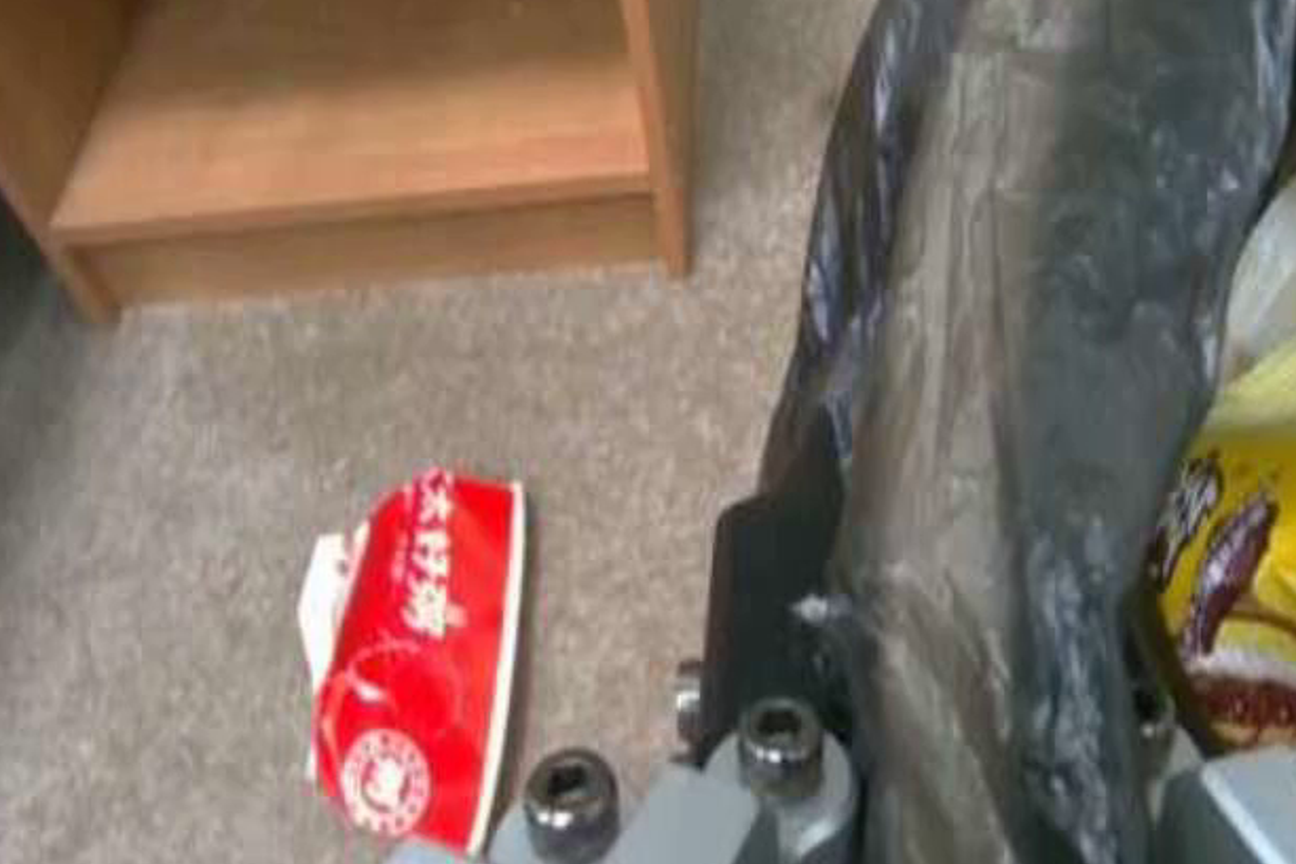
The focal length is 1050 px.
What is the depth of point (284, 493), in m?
0.631
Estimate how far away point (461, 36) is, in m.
0.699
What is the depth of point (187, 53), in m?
0.714
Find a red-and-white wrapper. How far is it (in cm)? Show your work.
Position in the image: (415, 594)
Edges: (306, 642), (512, 668)
Span in the image = √((512 - 306)² + (668 - 642)²) = 208 px
True span ≈ 9.9 cm
Depth = focal length × true span / span in the image = 1050 × 9.9 / 208 = 50.0 cm
